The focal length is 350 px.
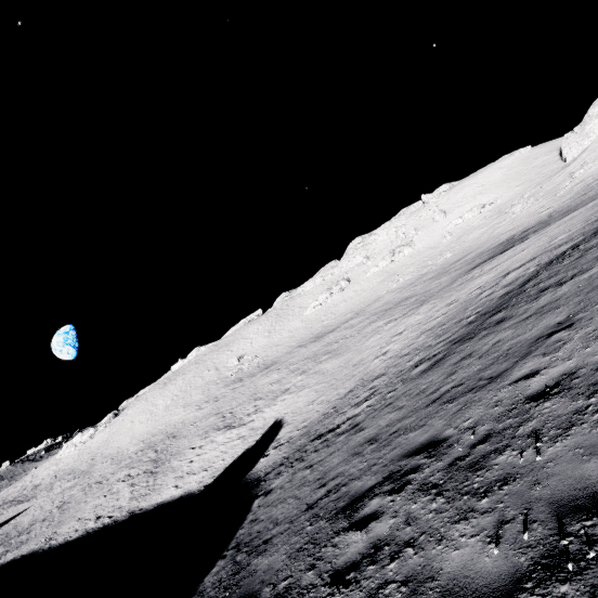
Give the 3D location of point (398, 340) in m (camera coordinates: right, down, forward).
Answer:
(7.99, 3.32, 27.61)

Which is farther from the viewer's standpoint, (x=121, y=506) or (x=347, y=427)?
(x=121, y=506)

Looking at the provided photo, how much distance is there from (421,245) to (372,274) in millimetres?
11714

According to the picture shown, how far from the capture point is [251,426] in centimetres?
3553

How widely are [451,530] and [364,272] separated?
245 ft

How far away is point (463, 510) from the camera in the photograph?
13.8 ft

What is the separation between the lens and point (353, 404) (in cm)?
1972

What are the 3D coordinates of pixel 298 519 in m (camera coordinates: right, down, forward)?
(0.01, 5.22, 8.40)

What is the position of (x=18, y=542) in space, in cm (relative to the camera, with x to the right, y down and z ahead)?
(-2887, 2511, 3777)

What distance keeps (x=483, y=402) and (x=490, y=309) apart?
10372mm

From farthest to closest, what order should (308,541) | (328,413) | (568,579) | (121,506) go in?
(121,506)
(328,413)
(308,541)
(568,579)

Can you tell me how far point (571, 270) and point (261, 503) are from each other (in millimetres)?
14642

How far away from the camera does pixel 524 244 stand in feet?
90.1

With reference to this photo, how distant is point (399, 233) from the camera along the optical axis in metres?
76.9

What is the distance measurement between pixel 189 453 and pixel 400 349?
1044 inches

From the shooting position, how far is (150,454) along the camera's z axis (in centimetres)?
4533

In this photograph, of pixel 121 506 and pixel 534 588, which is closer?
pixel 534 588

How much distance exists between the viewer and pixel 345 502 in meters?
7.18

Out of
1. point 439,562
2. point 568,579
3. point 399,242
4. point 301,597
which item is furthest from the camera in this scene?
point 399,242

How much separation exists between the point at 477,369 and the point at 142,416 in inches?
2830

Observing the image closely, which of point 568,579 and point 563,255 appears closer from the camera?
point 568,579

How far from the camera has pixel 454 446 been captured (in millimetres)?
6022

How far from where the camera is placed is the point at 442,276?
4403cm
